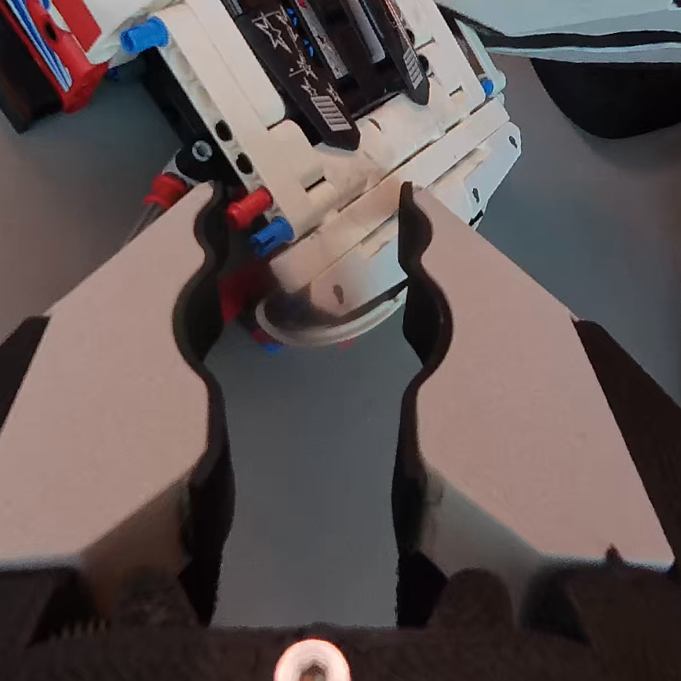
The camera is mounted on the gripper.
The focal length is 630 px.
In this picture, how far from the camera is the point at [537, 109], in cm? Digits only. 27.8
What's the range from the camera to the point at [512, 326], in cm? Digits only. 9.5
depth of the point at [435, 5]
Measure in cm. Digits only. 17.1
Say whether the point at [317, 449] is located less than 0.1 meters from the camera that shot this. Nope
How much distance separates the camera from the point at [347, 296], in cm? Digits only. 14.0
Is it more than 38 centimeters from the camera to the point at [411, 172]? Nope
